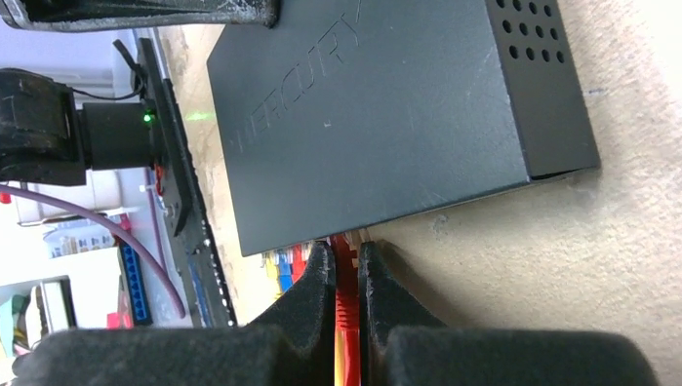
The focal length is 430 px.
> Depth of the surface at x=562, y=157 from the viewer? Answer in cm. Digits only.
7.6
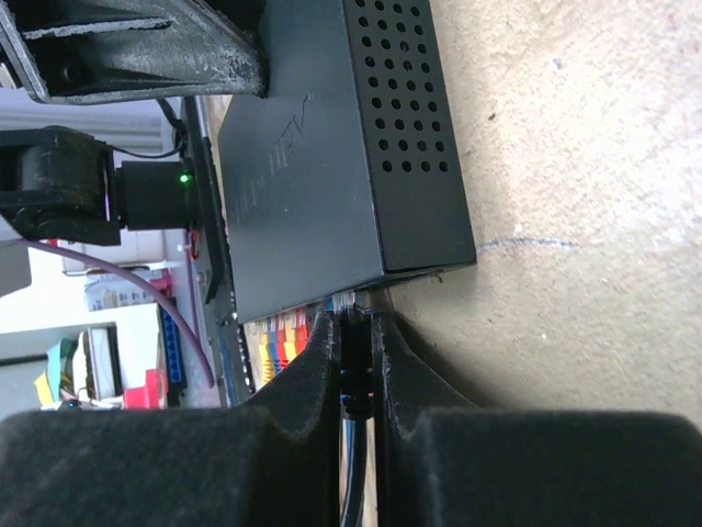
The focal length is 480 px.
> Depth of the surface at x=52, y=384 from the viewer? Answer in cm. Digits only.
259.4
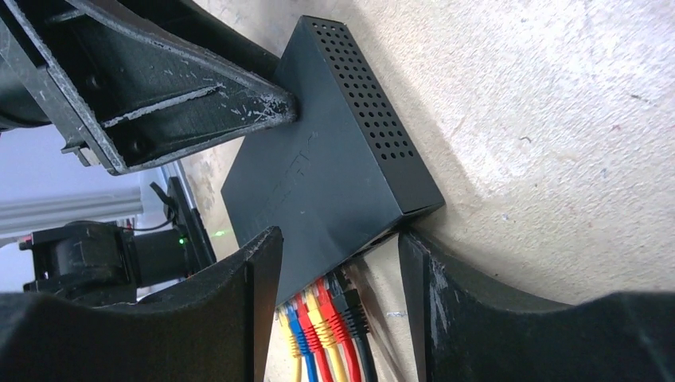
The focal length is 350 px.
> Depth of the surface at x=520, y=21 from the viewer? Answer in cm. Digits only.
10.4
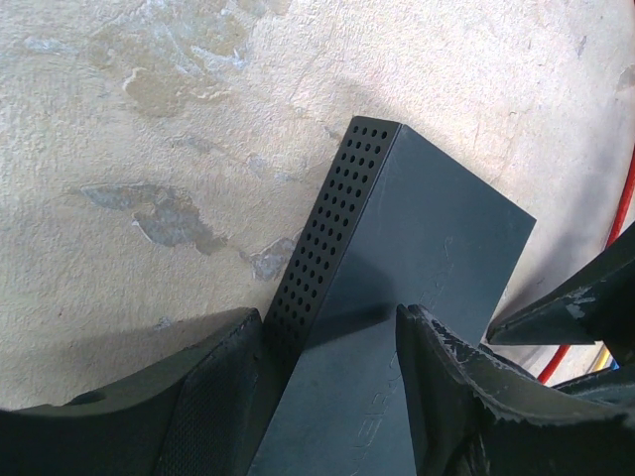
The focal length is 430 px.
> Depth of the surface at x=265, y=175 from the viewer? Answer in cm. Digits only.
13.7
